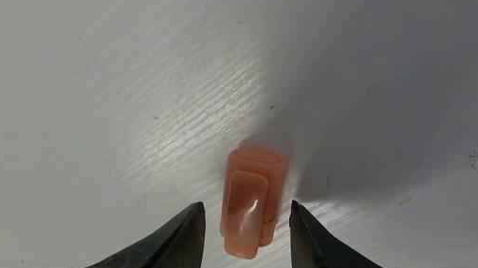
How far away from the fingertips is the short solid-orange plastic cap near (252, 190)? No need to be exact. Approximately 11 millimetres
